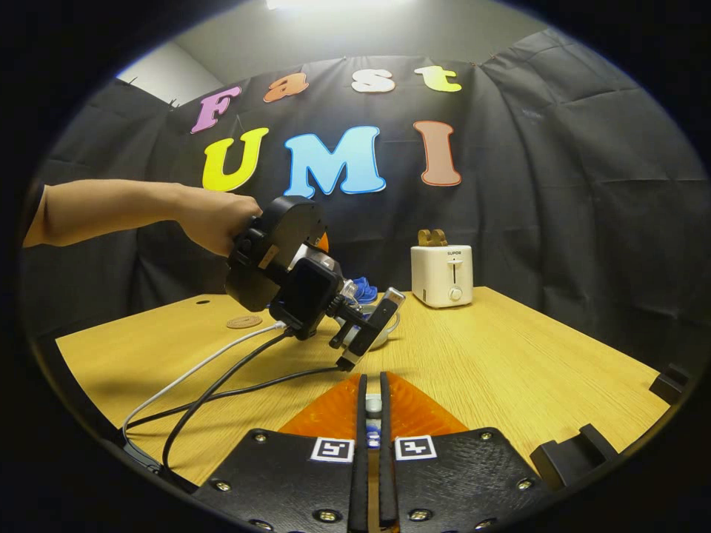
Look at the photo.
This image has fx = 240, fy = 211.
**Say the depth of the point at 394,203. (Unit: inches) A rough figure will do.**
It's roughly 29 in from the lens.

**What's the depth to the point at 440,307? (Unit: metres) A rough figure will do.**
Somewhere near 0.54 m.

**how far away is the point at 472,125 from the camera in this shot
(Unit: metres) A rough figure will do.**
Somewhere near 0.69 m.

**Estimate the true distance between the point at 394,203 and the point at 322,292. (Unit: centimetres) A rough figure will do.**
Roughly 62 cm.

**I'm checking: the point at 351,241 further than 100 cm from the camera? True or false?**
false

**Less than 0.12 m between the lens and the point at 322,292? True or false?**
false

